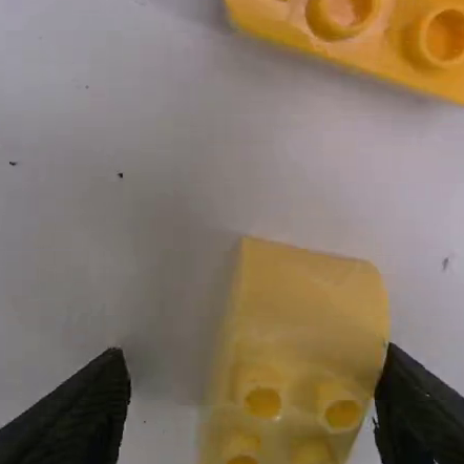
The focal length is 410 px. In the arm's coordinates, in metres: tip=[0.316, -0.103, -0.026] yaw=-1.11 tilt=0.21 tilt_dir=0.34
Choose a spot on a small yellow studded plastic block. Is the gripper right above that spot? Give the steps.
Small yellow studded plastic block: pixel (302, 319)
Spot straight below the gripper: (251, 367)
Gap right in the picture ≈ 0.009 m
Gap up in the picture ≈ 0.021 m
Picture right, in the arm's axes = (cos(yaw), sin(yaw)) = (cos(-1.11), sin(-1.11)) = (0.445, -0.896)
Picture up, in the arm's axes = (-sin(yaw), cos(yaw)) = (0.896, 0.445)
Move = gap right × picture right + gap up × picture up = 0.009 × (0.445, -0.896) + 0.021 × (0.896, 0.445) = (0.023, 0.001) m
Goal = tip + move = (0.316, -0.103) + (0.023, 0.001) = (0.339, -0.102) m
Distance to move = √(0.023² + 0.001²) = 0.023 m
Lined up (within 0.02 m)? 0.023 ≥ 0.02, so no
